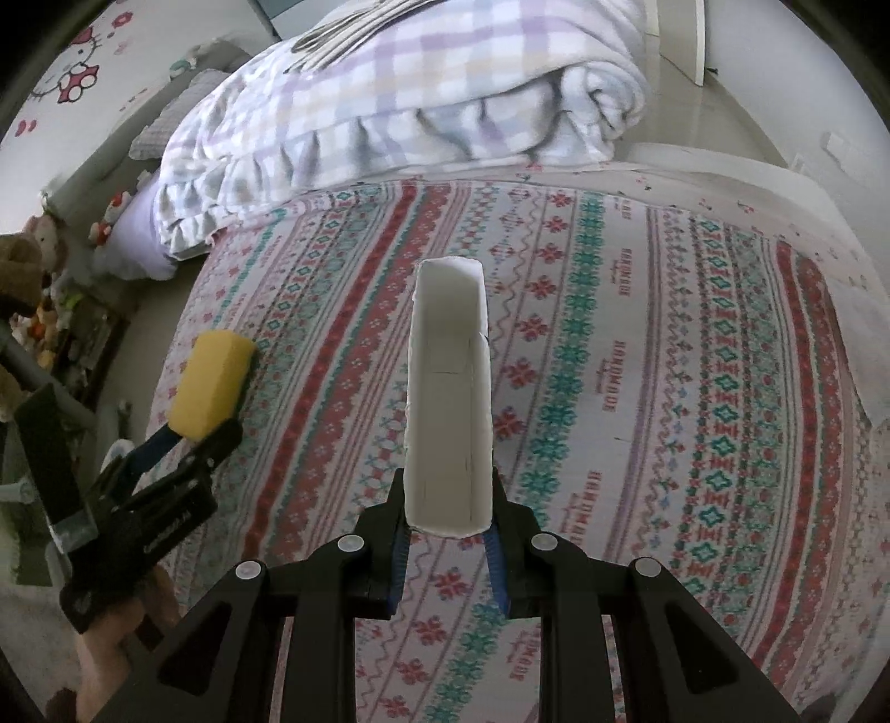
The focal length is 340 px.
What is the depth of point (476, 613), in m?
0.138
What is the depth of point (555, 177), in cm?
21.8
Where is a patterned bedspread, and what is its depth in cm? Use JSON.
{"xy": [678, 412], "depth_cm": 14.5}
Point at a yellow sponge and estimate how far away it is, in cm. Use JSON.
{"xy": [214, 375], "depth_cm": 20.2}
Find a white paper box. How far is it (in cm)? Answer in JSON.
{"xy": [449, 435], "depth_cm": 8.8}
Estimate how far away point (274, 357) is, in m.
0.232
